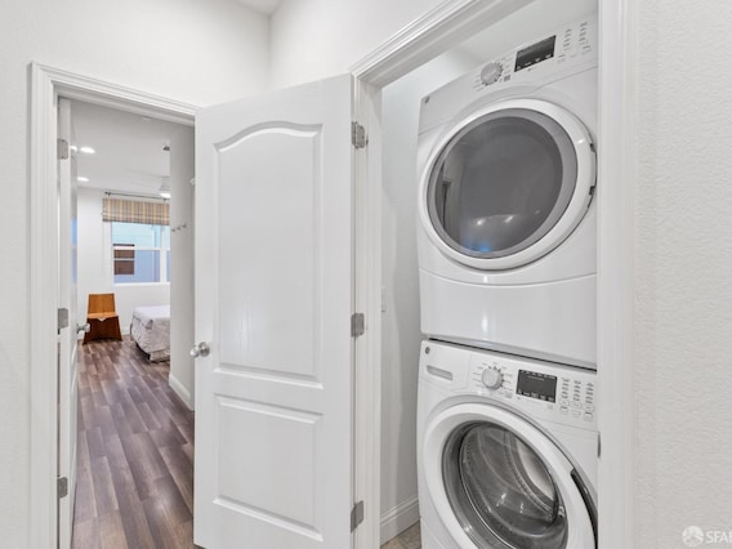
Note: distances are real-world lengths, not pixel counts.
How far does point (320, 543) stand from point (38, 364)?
1329 mm

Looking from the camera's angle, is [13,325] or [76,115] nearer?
[13,325]

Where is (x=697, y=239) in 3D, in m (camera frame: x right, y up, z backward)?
(0.61, 0.06, -0.68)

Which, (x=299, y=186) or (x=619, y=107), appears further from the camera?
(x=299, y=186)

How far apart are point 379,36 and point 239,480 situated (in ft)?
6.41

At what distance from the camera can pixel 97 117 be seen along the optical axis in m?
3.26

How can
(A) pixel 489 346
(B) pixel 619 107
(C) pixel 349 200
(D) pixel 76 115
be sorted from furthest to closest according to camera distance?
(D) pixel 76 115 > (C) pixel 349 200 > (A) pixel 489 346 > (B) pixel 619 107

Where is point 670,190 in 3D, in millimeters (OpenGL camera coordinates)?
(579, 161, -702)

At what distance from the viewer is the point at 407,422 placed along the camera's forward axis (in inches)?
73.4

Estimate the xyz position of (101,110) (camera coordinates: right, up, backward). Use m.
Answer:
(-2.25, 1.40, -3.01)

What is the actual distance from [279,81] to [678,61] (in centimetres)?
182

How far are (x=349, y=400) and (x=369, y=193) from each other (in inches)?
32.5

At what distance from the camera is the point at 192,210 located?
11.2 feet

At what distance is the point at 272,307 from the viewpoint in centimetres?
152

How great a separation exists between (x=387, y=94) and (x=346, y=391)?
144 cm

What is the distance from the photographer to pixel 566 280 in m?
0.99

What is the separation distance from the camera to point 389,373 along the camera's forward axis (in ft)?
5.88

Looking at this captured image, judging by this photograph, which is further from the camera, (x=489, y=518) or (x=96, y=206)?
(x=96, y=206)

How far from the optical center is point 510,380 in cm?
108

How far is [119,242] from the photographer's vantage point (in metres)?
6.72

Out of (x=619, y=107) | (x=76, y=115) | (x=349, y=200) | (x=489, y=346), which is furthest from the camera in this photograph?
(x=76, y=115)

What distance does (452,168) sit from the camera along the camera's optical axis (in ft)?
4.34

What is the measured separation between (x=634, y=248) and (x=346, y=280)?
91 cm
